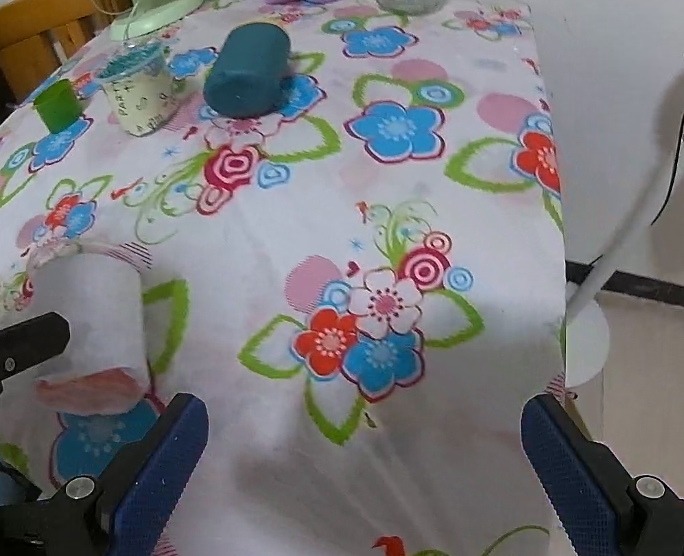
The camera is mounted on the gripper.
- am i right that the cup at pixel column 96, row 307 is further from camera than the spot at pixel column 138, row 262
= Nope.
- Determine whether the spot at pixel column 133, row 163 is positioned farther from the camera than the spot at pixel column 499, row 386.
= Yep.
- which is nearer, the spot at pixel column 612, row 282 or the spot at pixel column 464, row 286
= spot at pixel column 464, row 286
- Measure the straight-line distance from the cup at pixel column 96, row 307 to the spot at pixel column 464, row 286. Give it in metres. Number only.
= 0.201
